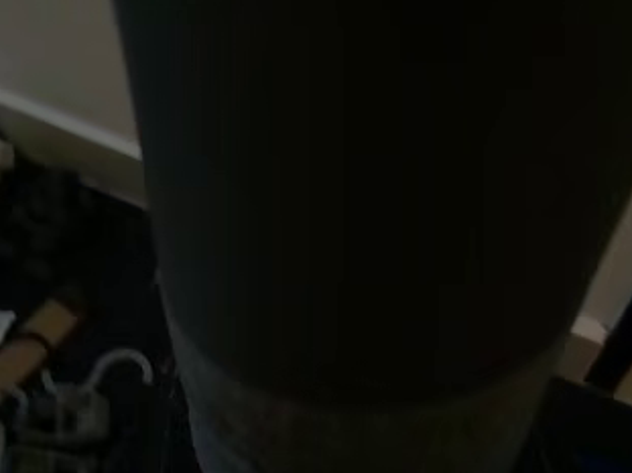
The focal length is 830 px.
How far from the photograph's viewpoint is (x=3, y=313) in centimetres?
85.3

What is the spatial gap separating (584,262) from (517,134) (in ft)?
0.049

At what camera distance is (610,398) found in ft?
2.740

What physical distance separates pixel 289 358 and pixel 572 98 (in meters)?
0.024

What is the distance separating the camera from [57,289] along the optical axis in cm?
86.7

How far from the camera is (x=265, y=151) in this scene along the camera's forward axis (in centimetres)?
4.6

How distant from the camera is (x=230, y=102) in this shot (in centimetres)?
4.6

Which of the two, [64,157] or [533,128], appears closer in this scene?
[533,128]

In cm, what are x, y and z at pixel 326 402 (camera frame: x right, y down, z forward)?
(0.1, 1.1, 5.7)

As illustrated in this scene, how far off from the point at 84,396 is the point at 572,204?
79.4 cm

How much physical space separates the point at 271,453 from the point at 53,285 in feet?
2.813

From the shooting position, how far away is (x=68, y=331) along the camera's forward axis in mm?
842

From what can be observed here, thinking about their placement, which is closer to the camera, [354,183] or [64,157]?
[354,183]

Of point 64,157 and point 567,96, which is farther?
point 64,157

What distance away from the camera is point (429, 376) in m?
0.055

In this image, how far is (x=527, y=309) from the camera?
5.4cm

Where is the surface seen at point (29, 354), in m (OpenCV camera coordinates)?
(-0.291, 0.120, 0.825)

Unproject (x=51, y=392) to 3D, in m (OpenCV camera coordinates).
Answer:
(-0.260, 0.154, 0.798)

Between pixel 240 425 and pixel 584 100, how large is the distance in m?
0.033

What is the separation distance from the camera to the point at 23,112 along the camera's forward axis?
923 mm
